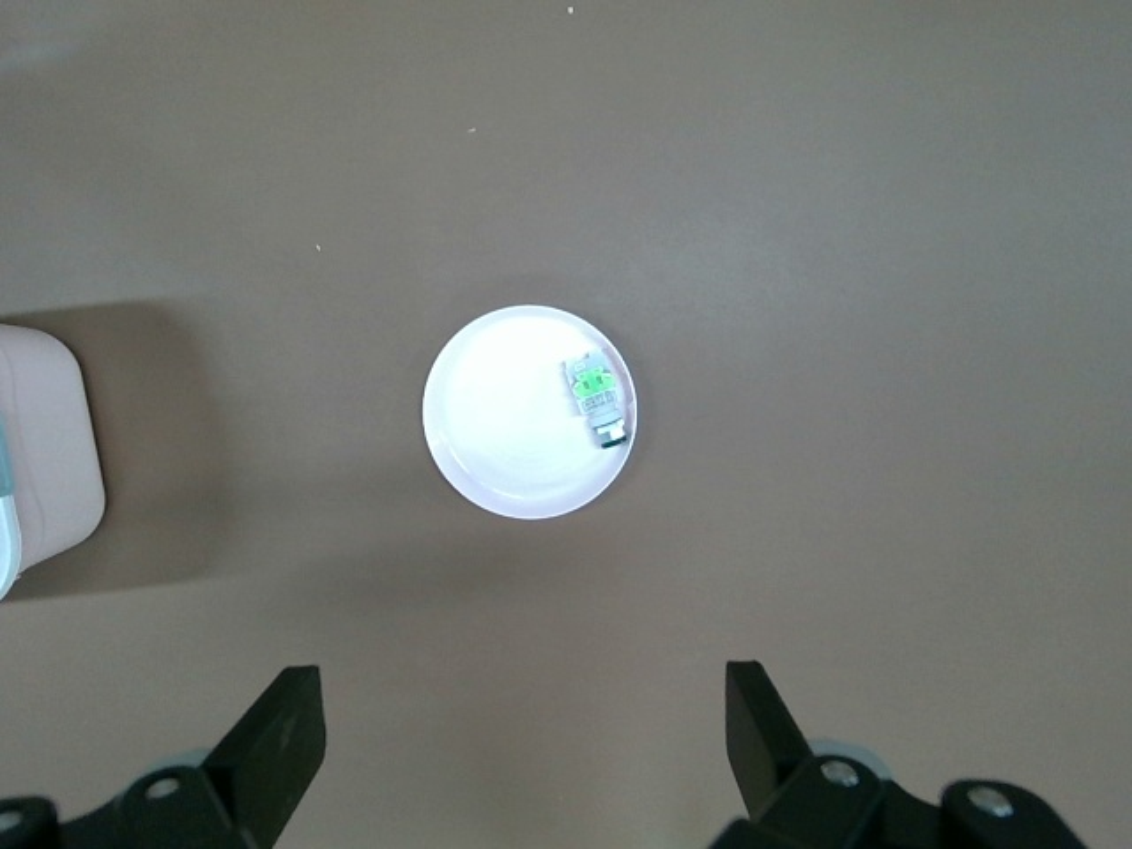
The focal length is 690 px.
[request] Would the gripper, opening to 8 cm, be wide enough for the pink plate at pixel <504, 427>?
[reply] Nope.
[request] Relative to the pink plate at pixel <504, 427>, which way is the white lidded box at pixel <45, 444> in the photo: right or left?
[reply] Left.
